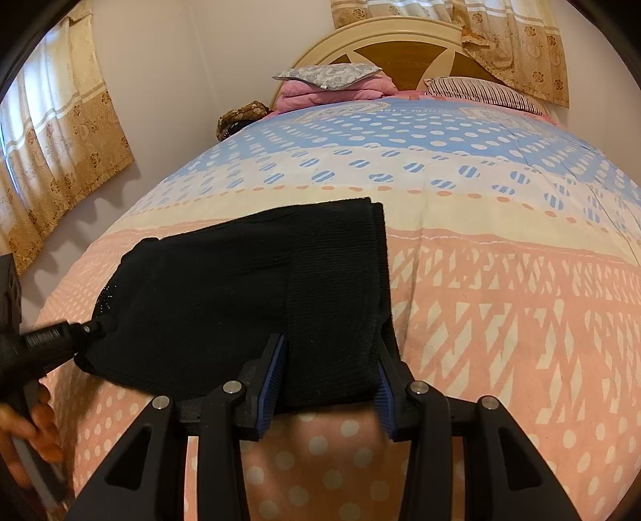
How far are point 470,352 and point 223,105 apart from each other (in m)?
2.120

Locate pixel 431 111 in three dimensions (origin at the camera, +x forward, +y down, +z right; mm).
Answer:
(562, -489, 323)

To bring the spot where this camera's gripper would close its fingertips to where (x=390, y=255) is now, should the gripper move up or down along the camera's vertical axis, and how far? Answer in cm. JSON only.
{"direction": "up", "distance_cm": 5.1}

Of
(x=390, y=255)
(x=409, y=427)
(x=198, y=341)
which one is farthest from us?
(x=390, y=255)

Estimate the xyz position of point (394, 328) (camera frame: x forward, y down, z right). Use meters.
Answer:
(0.131, 0.029, 0.039)

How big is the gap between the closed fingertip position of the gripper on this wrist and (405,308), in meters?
0.051

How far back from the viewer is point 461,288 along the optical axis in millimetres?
137

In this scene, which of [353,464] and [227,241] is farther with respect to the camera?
[227,241]

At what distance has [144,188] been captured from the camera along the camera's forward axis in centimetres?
117.4

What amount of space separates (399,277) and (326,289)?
5.3cm

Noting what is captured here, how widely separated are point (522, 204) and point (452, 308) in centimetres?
16.8

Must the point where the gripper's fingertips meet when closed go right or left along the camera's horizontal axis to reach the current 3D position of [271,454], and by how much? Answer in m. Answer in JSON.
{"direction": "left", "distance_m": 0.026}

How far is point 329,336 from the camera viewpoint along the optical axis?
0.115 m

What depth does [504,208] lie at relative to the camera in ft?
0.605

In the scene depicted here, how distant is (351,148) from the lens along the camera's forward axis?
359 mm

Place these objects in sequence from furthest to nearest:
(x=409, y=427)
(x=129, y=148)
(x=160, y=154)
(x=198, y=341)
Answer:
(x=160, y=154)
(x=129, y=148)
(x=198, y=341)
(x=409, y=427)

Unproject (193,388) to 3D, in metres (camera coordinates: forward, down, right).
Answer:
(0.117, 0.065, -0.075)

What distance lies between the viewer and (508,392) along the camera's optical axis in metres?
0.083

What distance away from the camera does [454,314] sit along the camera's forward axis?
12.6 cm

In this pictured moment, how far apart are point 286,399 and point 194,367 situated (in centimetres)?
6.4

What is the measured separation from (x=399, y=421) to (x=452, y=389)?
0.050 meters

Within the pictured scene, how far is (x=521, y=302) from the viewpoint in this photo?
0.116 m

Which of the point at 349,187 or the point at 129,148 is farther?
the point at 129,148

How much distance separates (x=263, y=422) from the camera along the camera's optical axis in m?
0.067

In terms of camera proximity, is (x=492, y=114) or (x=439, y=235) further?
(x=492, y=114)

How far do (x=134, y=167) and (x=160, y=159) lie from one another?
0.205 metres

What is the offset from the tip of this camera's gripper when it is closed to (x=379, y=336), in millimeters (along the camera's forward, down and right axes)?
(-21, -9, 25)
